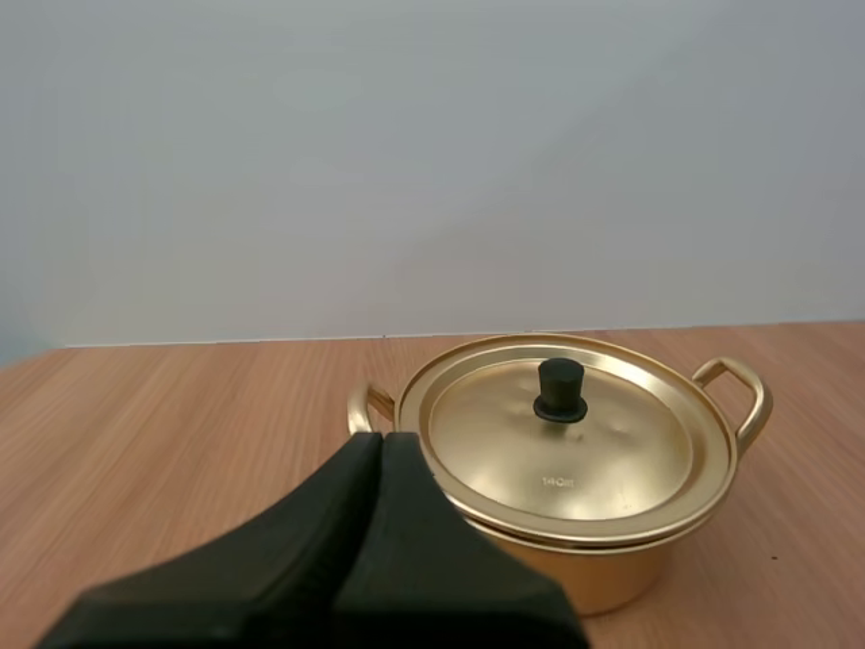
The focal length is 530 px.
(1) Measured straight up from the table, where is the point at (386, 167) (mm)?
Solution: ~158 millimetres
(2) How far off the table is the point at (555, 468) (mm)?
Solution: ~72 millimetres
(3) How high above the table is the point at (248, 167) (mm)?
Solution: ~161 millimetres
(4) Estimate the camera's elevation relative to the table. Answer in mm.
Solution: ~237 millimetres
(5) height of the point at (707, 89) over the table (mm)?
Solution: ~217 millimetres
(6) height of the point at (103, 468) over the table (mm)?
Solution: ~0 millimetres
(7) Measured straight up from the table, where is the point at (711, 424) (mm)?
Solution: ~71 millimetres
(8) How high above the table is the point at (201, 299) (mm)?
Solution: ~45 millimetres
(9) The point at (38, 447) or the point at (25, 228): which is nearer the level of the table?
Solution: the point at (38, 447)
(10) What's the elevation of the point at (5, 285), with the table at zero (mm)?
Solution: ~65 millimetres
